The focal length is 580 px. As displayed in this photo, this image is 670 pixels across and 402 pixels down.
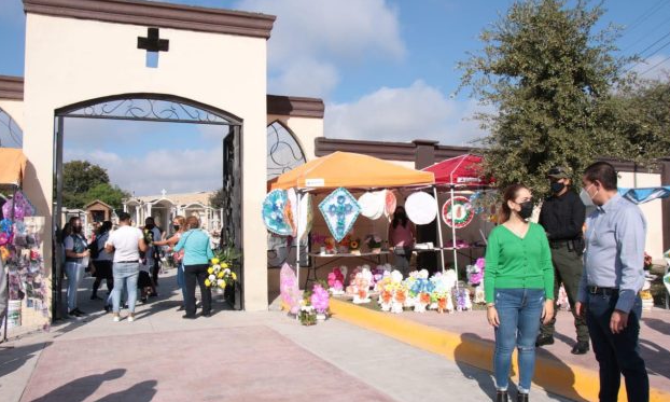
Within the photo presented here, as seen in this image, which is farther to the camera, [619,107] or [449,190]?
[449,190]

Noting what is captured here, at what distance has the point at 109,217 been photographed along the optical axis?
35.5 m

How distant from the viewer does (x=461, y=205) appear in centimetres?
1162

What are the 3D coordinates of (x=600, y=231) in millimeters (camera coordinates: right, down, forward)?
(1927, 219, 4197)

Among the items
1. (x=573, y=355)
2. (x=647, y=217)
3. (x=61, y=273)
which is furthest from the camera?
(x=647, y=217)

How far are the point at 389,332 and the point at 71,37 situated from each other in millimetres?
7100

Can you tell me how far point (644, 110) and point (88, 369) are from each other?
1067cm

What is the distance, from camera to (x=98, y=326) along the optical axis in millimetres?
9318

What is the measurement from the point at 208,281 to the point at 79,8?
201 inches

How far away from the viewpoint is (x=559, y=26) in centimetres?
1010

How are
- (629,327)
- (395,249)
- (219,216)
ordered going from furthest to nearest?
(219,216) → (395,249) → (629,327)

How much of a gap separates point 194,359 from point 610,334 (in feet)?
15.3

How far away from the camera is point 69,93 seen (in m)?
9.64

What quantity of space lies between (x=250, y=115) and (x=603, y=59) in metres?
6.42

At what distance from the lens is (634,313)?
3.93m

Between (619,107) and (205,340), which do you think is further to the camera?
(619,107)

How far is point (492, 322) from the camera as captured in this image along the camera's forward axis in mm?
4678

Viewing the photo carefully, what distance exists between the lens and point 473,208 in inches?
460

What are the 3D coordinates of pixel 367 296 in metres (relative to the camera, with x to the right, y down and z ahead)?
(0.59, 1.73, 10.46)

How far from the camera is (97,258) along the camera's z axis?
1159 centimetres

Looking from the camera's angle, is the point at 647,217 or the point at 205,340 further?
the point at 647,217

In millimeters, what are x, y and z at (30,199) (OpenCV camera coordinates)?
(-4879, -17, 9261)

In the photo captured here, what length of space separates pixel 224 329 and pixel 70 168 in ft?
201
